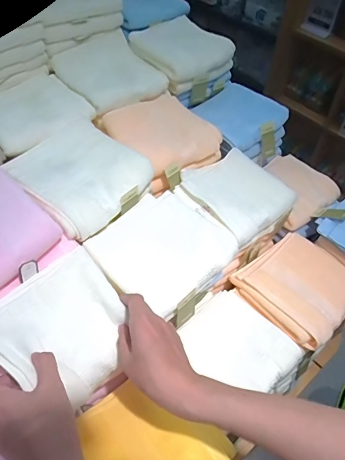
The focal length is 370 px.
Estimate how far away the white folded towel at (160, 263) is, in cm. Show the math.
Opposite edges: (115, 287), (206, 211)
Real span ≈ 20.0 cm
Span in pixels = √((206 − 115)² + (287 − 211)²) = 119 px
Distance = focal length × real span ÷ span in pixels = 370 × 20.0 ÷ 119 = 62.2 cm
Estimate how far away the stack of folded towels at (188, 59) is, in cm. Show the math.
Opposite edges: (156, 23), (211, 80)
Real span ≈ 18.3 cm
Span in pixels = √((211 − 156)² + (80 − 23)²) = 79 px
Distance = focal length × real span ÷ span in pixels = 370 × 18.3 ÷ 79 = 85.7 cm
